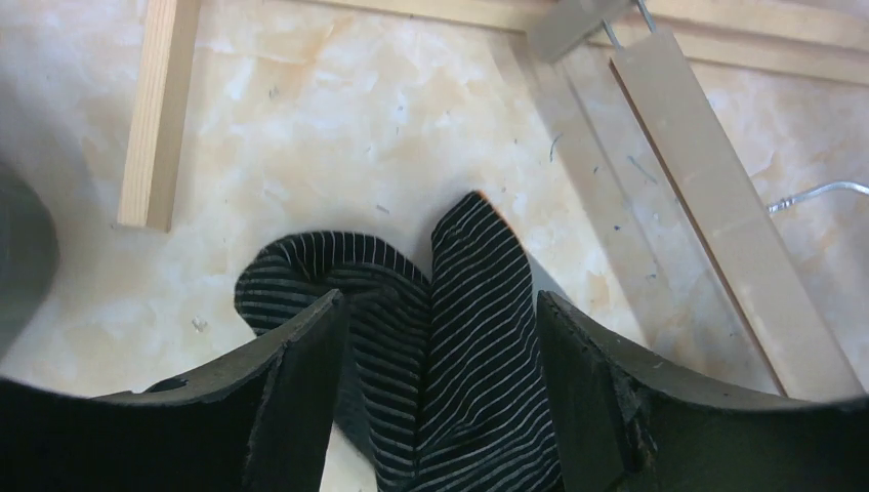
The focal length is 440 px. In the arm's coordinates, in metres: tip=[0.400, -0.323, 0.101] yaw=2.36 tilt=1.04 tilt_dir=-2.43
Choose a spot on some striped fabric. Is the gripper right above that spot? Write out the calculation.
Striped fabric: at (442, 412)
Going straight down, the gripper lands at: (426, 307)
Error right in the picture ~ 0.008 m
Error up in the picture ~ -0.048 m
Picture right, in the arm's axes = (cos(yaw), sin(yaw)) = (cos(2.36), sin(2.36)) = (-0.710, 0.704)
Picture up, in the arm's axes = (-sin(yaw), cos(yaw)) = (-0.704, -0.710)
Move = error right * picture right + error up * picture up = 0.008 * (-0.710, 0.704) + (-0.048) * (-0.704, -0.710) = (0.028, 0.040) m
New position = tip + move = (0.400, -0.323) + (0.028, 0.040) = (0.428, -0.283) m
Length of the move = sqrt(0.028**2 + 0.040**2) = 0.049 m
Lined up (within 0.02 m)? 0.049 >= 0.02, so no
